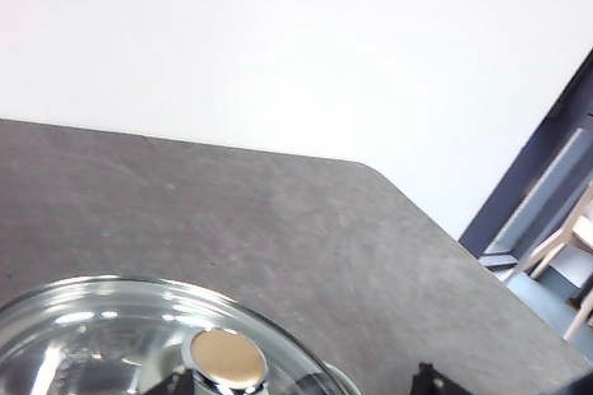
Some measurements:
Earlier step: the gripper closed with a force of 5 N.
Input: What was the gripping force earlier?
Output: 5 N
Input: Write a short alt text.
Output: A glass lid with a tan-topped knob on a grey table, against a white wall.
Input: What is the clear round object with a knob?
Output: It is a glass lid, like one for a pot or pan.
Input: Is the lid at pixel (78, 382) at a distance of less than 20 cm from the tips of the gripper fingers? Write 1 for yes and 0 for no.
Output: 0
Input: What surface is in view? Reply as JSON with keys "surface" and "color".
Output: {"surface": "tabletop", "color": "grey"}
